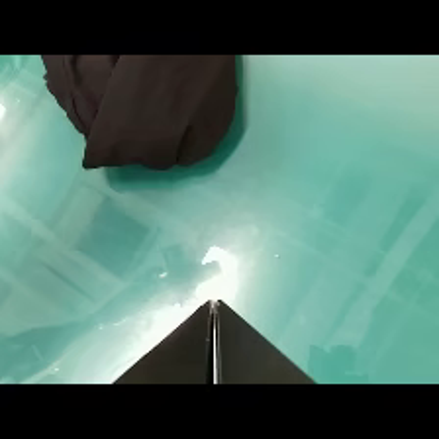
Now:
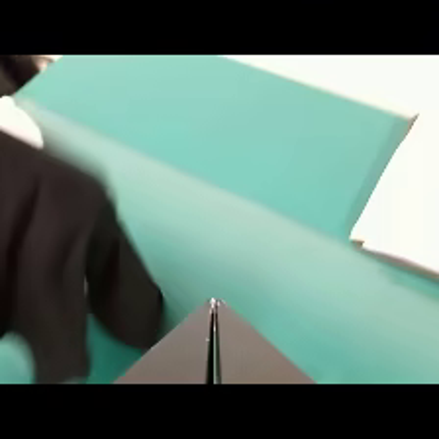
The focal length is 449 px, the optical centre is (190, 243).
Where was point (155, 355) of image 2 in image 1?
on the gripper
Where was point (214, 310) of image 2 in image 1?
on the gripper
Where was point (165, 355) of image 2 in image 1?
on the gripper
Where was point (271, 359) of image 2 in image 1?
on the gripper
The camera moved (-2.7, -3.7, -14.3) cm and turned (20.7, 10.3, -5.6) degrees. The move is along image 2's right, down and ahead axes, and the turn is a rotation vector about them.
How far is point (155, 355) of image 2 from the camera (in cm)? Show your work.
Match in image 1: it moves with the camera, so can't triangulate
Depth by eye ≈ 12.0 cm
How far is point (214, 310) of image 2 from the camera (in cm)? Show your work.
Match in image 1: it moves with the camera, so can't triangulate
Depth by eye ≈ 15.9 cm
